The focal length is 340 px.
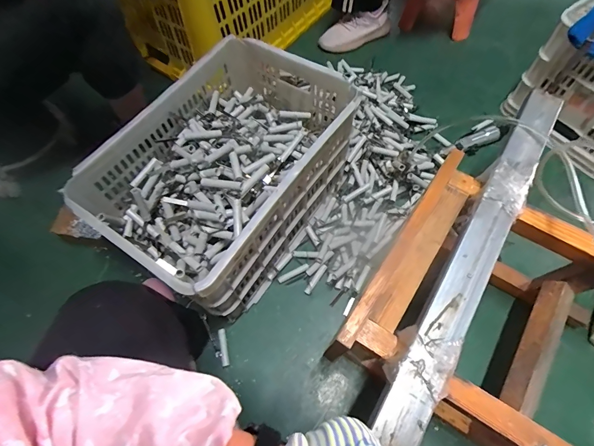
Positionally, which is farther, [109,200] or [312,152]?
[109,200]

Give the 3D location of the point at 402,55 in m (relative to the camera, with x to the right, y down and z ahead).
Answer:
(0.402, -0.638, 1.307)

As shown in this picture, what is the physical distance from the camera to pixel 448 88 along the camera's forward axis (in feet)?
3.76

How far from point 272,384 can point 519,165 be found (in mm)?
621

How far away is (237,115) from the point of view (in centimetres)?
82.2

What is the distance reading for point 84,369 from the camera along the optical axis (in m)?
0.28

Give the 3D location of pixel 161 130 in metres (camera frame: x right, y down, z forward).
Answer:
(-0.300, -0.206, 0.762)

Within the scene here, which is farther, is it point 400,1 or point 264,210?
point 400,1

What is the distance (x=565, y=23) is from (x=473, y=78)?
54.9 centimetres

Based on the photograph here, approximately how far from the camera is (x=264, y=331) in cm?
77.2

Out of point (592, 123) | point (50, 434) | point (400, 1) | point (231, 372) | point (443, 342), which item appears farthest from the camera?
point (400, 1)

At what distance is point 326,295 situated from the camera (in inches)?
31.13

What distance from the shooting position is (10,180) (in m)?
1.03

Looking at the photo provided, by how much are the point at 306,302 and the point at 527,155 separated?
51.9 cm

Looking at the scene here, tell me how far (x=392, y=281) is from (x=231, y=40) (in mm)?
667

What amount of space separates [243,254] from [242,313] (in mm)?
243

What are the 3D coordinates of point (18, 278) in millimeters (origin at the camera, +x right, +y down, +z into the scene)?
(-795, 158, 981)

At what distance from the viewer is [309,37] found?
4.082 ft

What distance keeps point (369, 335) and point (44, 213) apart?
121.7 centimetres

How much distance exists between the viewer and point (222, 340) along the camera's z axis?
0.75m

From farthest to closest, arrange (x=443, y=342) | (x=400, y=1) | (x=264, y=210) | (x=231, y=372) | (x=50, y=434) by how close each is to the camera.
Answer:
(x=400, y=1) > (x=231, y=372) > (x=264, y=210) > (x=443, y=342) > (x=50, y=434)

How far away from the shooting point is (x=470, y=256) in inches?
19.82

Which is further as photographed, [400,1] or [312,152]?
[400,1]
